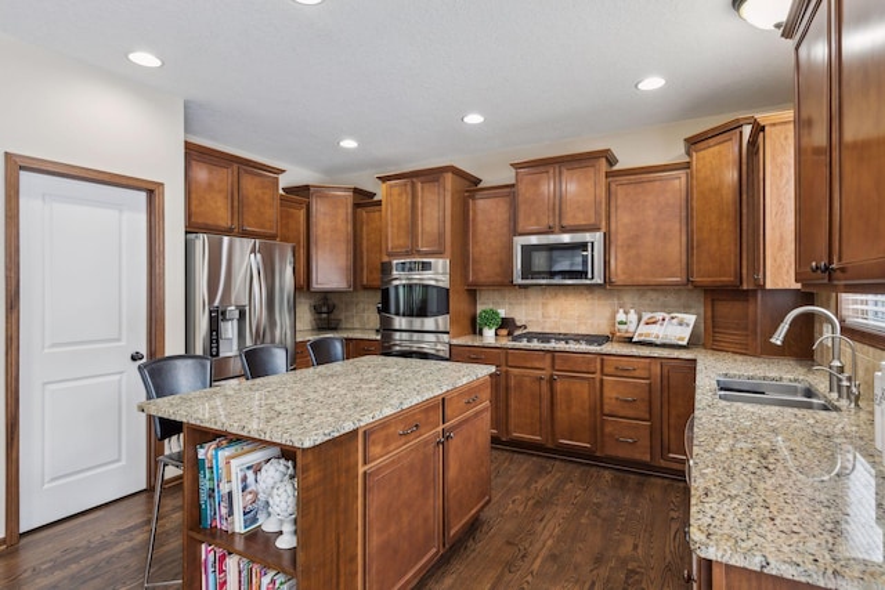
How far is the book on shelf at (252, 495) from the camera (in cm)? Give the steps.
Opposite edges: (260, 447), (241, 533)
Real size: about 31.5 cm
Apparent size = sqrt((260 - 241)^2 + (533 - 447)^2) = 88 px
Focal length: about 460 px
Distance from the camera = focal length * real size / apparent size = 460 * 31.5 / 88 = 164.7 cm
